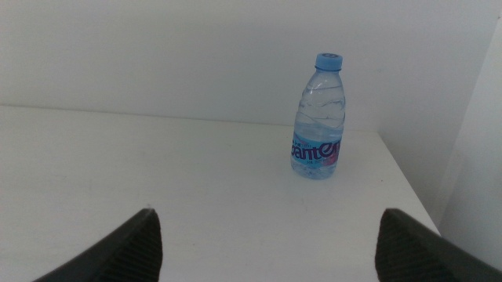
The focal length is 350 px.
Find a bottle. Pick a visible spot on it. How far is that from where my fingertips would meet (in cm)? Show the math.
Where the fingertips would meet: at (270, 234), depth: about 11.9 cm
Bottle: at (319, 120), depth: about 44.8 cm
Forward = object depth - fingertip depth = 44.8 - 11.9 = 32.9 cm
Right of the fingertips: about 8.0 cm
Down from the fingertips: about -5.7 cm
Straight-line distance = sqrt(forward^2 + right^2 + down^2) = sqrt(32.9^2 + 8.0^2 + (-5.7)^2) = 34.3 cm
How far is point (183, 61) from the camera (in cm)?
61.1
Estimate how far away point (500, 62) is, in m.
0.540
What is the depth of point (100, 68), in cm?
62.6
